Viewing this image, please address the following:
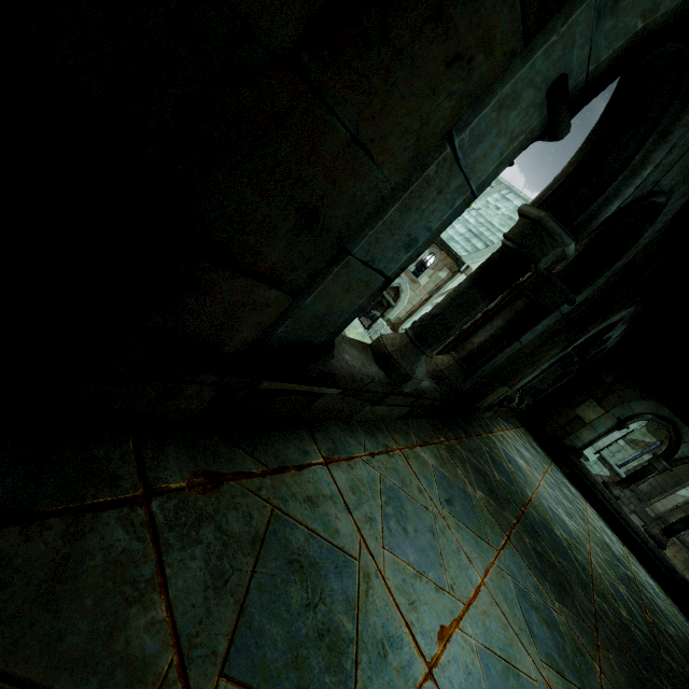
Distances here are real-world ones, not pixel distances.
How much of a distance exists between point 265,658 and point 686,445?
28.3 feet

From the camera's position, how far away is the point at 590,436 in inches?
284

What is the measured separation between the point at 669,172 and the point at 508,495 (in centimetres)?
296

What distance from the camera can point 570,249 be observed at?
5.70 feet

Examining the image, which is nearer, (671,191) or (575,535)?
(671,191)

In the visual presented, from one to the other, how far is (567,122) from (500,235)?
23403 mm

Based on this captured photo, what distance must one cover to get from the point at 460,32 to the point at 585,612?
3.90 m

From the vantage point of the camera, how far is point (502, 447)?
4.79 m

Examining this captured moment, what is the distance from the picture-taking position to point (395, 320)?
74.5ft

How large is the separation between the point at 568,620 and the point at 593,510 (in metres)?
5.50

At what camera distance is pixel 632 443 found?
18.7 m

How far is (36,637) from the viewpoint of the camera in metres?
0.67

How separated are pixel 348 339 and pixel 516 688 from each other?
71.8 inches

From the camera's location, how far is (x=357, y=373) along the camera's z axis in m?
1.78

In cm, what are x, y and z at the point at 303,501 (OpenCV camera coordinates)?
(-17, 65, 142)

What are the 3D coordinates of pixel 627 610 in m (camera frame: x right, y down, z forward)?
(3.00, 2.83, 3.66)

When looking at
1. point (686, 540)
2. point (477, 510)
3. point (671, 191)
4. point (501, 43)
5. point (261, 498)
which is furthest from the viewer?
point (686, 540)

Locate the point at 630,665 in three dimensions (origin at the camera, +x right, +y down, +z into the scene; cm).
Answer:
(224, 251, 270)

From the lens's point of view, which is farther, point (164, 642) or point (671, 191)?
point (671, 191)

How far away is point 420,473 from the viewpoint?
239 centimetres

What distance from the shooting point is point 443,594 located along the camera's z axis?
1652 mm

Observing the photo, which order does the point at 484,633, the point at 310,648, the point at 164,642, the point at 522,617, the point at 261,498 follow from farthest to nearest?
1. the point at 522,617
2. the point at 484,633
3. the point at 261,498
4. the point at 310,648
5. the point at 164,642

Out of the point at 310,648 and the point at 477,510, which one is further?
the point at 477,510
